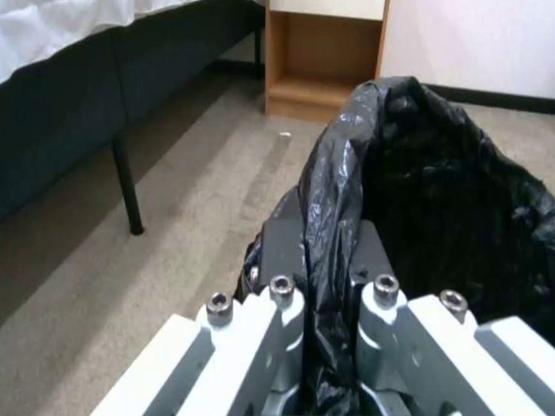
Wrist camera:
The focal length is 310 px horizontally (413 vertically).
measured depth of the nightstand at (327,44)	134.3 centimetres
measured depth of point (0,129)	37.6 centimetres
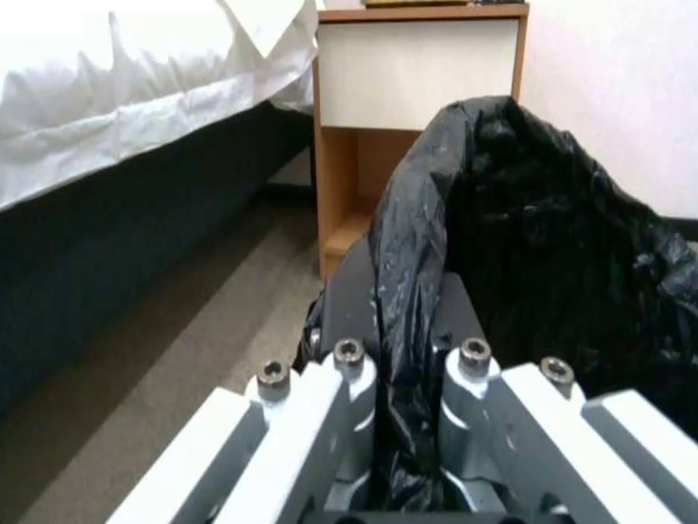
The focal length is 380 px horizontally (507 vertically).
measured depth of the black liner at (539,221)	18.9 centimetres
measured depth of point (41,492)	51.1 centimetres
